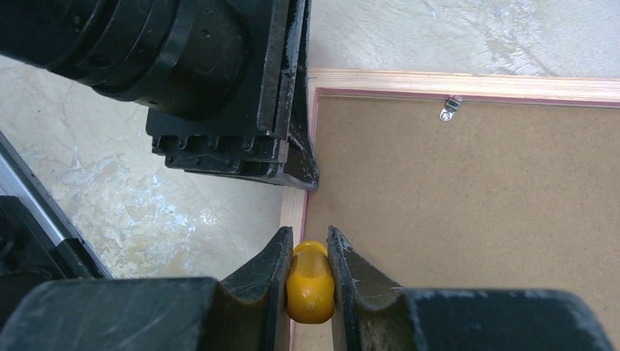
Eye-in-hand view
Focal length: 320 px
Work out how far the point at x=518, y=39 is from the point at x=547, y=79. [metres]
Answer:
0.043 metres.
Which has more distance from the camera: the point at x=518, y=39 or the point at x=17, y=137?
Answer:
The point at x=17, y=137.
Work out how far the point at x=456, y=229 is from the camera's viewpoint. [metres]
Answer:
0.211 metres.
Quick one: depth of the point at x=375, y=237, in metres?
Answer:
0.218 metres.
